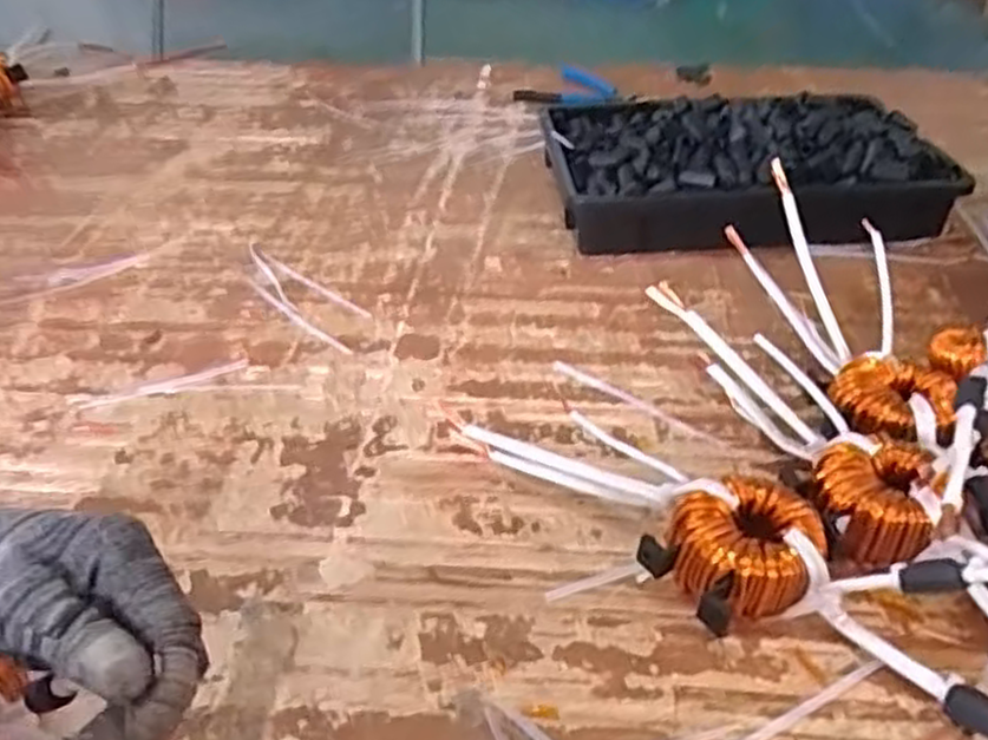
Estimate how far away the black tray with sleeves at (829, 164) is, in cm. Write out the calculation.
Edges: (557, 186), (962, 167)
Real size ≈ 39.7 cm
Size in the image = √((962 − 557)² + (186 − 167)²) = 405 px
Focal length ≈ 910 px
Depth = focal length × real size ÷ size in the image = 910 × 39.7 ÷ 405 = 89.2 cm
